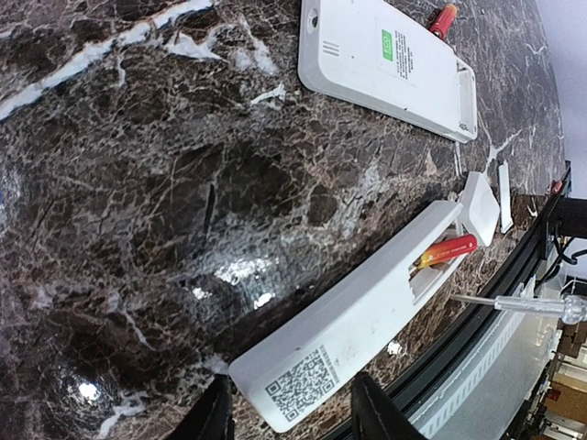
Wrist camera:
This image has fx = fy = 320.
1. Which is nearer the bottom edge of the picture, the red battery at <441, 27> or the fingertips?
the fingertips
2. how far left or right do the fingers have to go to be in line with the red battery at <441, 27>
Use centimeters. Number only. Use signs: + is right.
9.7
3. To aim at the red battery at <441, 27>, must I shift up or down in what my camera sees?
up
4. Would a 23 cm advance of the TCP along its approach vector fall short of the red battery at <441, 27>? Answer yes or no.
no
